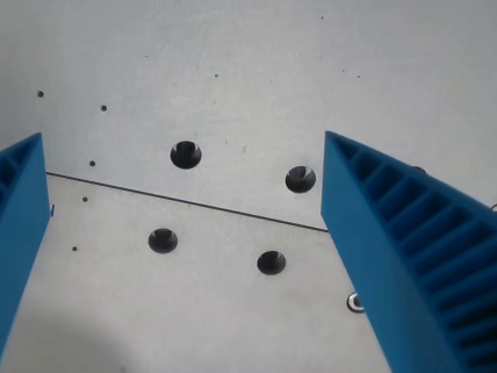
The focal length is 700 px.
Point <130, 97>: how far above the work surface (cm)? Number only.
0.0
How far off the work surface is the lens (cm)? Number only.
36.7
